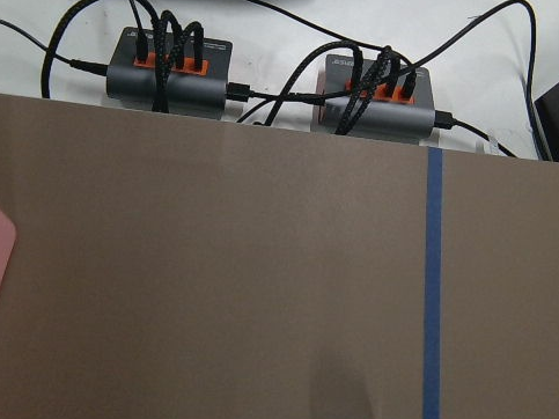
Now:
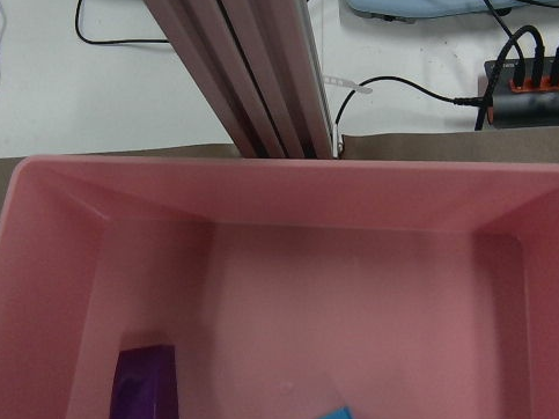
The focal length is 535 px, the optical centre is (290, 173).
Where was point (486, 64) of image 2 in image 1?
[125, 29]
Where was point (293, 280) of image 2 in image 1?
out of view
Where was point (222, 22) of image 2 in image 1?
out of view
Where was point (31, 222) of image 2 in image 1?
out of view
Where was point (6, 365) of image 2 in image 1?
out of view
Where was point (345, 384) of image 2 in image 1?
out of view
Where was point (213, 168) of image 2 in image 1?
out of view
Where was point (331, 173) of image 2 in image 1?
out of view
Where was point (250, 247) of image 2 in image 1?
out of view
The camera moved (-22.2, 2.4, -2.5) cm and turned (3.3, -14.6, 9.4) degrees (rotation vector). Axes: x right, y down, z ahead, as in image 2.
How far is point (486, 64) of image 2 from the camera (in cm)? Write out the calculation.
Match in image 1: (125, 29)
Lens distortion: small
Corrected for the turn = (125, 29) rotated by (-3.3, 14.6, -9.4) degrees = (250, 84)
Parallax in x = 250 - 486 = -236 px
Pixels from centre = 250 - 290 = -40 px
Depth = (focal length · move right - pixels from centre · move ahead) / parallax = (535 · (-22.2) - (-40) · (-2.5)) / (-236) = (-11877 - 100) / (-236) = -11977 / (-236) = 50.8 cm
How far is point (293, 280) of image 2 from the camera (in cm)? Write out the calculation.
Match in image 1: out of view, so can't triangulate
Depth ≈ 37.2 cm
